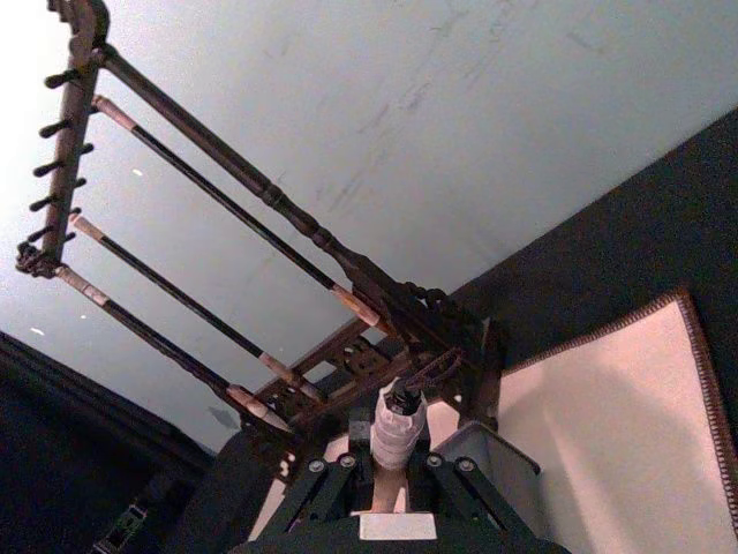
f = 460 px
1. What's the 3D distance the point at x=198, y=491 to the point at x=318, y=510?
Options: 1438 millimetres | 931 millimetres
931 millimetres
2. Does the gap between the lens and the point at x=670, y=531 exceed 80 millimetres?
Options: No | Yes
Yes
3. What is the true 3D distance from the point at x=317, y=100 to the point at x=670, y=531?
Options: 192 millimetres | 382 millimetres | 97 millimetres
382 millimetres
4. Between the point at x=648, y=40 and the point at x=456, y=276, what's the distance?
Options: 488 millimetres | 263 millimetres
263 millimetres
5. Okay, the point at x=317, y=100 versus the point at x=648, y=40: which one's closer to the camera?
Options: the point at x=648, y=40 | the point at x=317, y=100
the point at x=648, y=40
6. i need the depth for the point at x=118, y=526
Options: 247 millimetres | 417 millimetres
417 millimetres
7. camera to the point at x=198, y=491 distance pls
Options: 1707 millimetres | 3209 millimetres | 908 millimetres
908 millimetres
